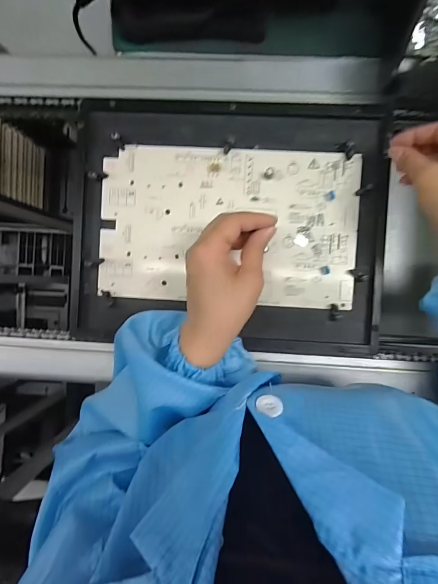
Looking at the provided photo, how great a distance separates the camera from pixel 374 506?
181 millimetres

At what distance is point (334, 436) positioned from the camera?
0.768 feet

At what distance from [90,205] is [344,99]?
301 mm

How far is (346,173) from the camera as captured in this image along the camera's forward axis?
0.38 metres

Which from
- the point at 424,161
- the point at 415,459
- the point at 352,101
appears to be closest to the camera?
the point at 415,459

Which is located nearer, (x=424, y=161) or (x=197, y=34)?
(x=424, y=161)

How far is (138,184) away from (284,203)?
0.17 m

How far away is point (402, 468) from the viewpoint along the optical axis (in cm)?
20.9

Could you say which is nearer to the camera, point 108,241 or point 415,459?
point 415,459

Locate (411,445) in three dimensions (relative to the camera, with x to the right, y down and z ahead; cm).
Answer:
(12.6, 10.0, 22.3)

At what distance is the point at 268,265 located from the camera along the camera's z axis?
1.274ft

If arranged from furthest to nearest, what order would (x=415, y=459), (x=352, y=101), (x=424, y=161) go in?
1. (x=352, y=101)
2. (x=424, y=161)
3. (x=415, y=459)

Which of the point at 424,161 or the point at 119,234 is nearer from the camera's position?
the point at 424,161

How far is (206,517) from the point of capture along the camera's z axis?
196 millimetres

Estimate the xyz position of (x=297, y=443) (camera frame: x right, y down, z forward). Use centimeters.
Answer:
(5.0, 9.7, 21.9)

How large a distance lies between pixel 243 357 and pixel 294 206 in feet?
0.59

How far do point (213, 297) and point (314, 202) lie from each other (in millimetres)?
183

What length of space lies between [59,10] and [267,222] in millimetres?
1332

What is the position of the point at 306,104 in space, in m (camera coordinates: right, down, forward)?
(0.094, -0.203, 0.369)

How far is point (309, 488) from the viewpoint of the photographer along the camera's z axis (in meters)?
0.20

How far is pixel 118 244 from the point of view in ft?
1.30

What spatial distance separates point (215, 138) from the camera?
384mm

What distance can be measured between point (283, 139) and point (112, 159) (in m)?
0.20
